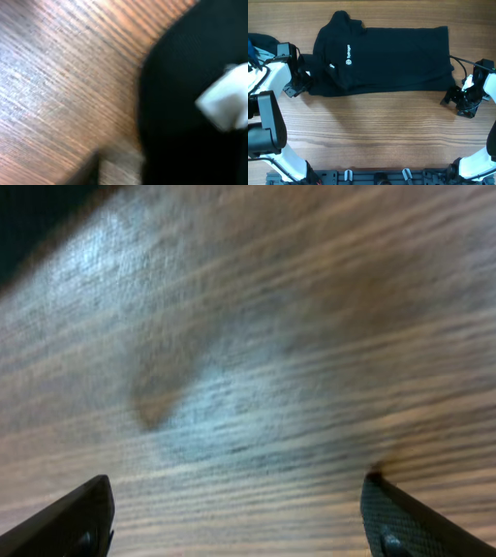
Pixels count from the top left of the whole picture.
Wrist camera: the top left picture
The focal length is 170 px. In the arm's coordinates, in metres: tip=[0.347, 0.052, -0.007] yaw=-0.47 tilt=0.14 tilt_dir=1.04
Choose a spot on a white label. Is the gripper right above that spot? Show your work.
White label: pixel (237, 95)
Going straight down, the gripper lands at: (131, 148)
Gap right in the image ~ 0.053 m
Gap up in the image ~ 0.036 m
Image right, in the arm's axes = (cos(yaw), sin(yaw)) = (cos(-0.47), sin(-0.47)) = (0.892, -0.453)
Image up, in the arm's axes = (-sin(yaw), cos(yaw)) = (0.453, 0.892)
Move = gap right * image right + gap up * image up = 0.053 * (0.892, -0.453) + 0.036 * (0.453, 0.892) = (0.064, 0.008) m
New position = tip + move = (0.347, 0.052) + (0.064, 0.008) = (0.411, 0.060) m
Distance to move = sqrt(0.064**2 + 0.008**2) = 0.064 m
Lined up (within 0.02 m)? 0.064 >= 0.02, so no
